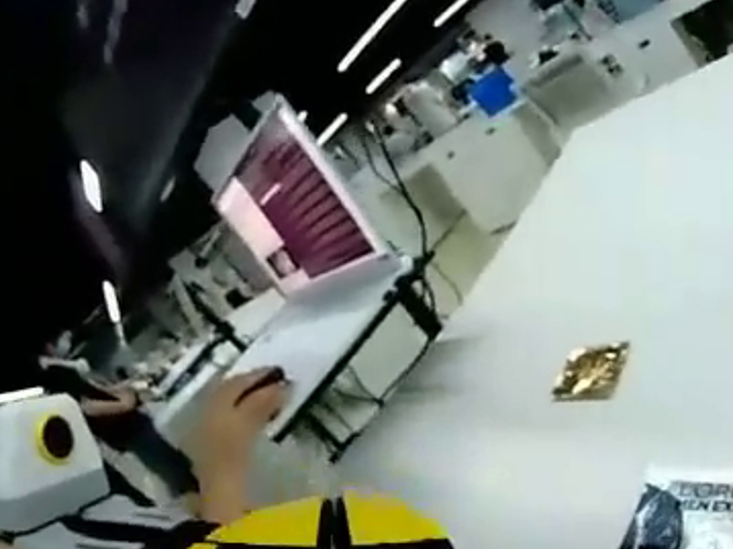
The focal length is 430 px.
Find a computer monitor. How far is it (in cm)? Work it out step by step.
Pixel: (284, 203)
Edges: (247, 145), (333, 275)
Apparent size = sqrt((333 - 247)^2 + (275 - 145)^2) = 156 px
Real size: about 22.1 cm
Depth = focal length * real size / apparent size = 430 * 22.1 / 156 = 60.9 cm
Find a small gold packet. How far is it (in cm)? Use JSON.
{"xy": [593, 368], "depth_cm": 32.8}
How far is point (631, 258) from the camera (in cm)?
39.7
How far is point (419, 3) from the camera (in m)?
4.33
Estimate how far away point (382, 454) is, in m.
0.47
